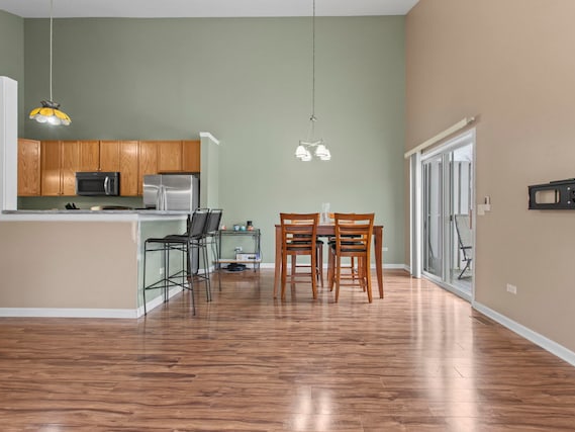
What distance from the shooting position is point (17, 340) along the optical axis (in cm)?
291

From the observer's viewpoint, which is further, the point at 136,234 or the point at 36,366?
the point at 136,234

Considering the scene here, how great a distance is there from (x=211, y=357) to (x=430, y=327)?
1.92m

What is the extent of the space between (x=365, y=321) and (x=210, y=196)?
3.76 m

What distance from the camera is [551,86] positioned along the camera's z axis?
263 cm

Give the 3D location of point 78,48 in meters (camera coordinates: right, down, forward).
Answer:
(-3.87, -3.11, 6.82)

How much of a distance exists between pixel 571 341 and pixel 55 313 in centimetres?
435

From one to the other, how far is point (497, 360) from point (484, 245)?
1556 millimetres

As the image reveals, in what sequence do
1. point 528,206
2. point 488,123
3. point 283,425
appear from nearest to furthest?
point 283,425, point 528,206, point 488,123

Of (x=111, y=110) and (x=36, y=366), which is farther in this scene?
(x=111, y=110)

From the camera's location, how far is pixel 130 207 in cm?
663

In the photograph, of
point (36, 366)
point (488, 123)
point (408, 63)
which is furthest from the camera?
point (408, 63)

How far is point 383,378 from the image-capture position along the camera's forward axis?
216cm

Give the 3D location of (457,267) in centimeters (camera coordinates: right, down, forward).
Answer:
(277, 84, 578)

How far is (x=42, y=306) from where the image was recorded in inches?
142

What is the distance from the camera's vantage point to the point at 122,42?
22.3 ft

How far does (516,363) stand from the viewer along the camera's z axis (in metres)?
2.37

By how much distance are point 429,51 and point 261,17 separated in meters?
3.20

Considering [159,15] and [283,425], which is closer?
[283,425]

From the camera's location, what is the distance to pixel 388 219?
6.56m

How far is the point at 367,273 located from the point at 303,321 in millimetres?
1099

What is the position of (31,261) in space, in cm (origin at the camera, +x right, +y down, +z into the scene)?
(-250, 45, 361)

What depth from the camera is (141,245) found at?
3.66 metres
